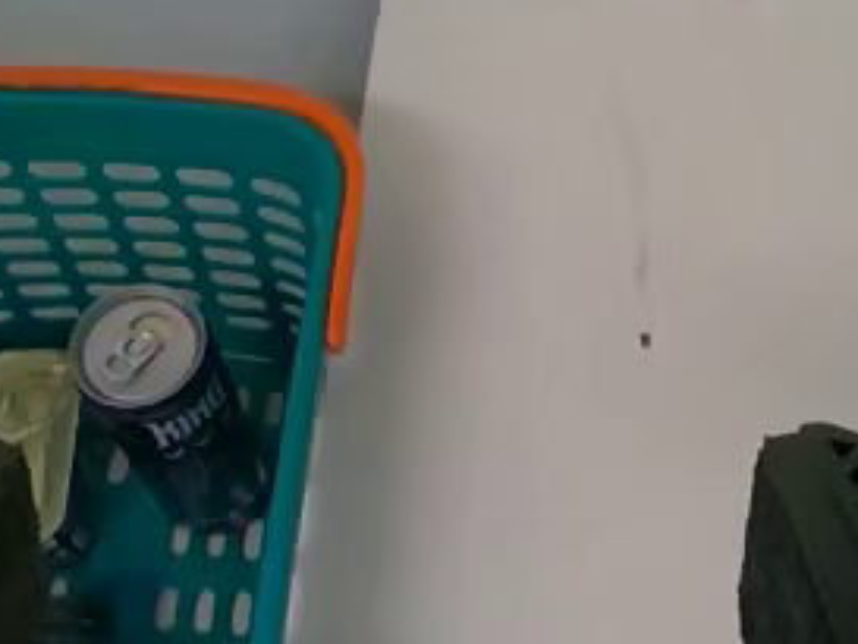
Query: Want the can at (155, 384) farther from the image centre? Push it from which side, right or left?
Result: right
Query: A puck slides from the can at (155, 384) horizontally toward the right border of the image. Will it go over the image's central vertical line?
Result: yes
